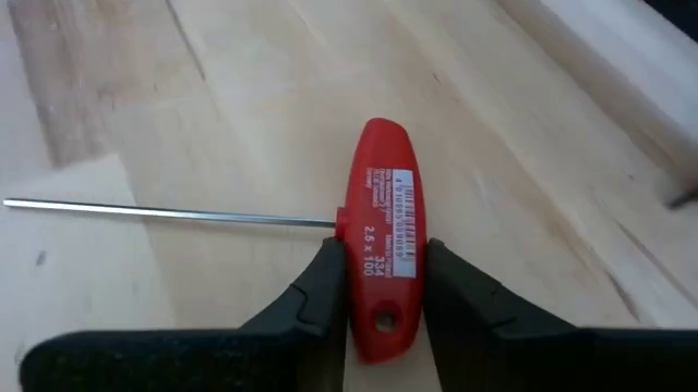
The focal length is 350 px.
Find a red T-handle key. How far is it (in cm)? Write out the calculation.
Pixel: (381, 235)
Edge pixels: (375, 118), (387, 359)
Span in the image = √((387 − 375)² + (359 − 118)²) = 241 px
True span ≈ 6.6 cm
Depth = focal length × true span / span in the image = 350 × 6.6 / 241 = 9.6 cm
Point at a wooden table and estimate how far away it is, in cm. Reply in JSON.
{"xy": [218, 98], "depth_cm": 11.3}
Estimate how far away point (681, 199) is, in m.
0.128
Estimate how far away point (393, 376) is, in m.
0.088
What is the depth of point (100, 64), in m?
0.111
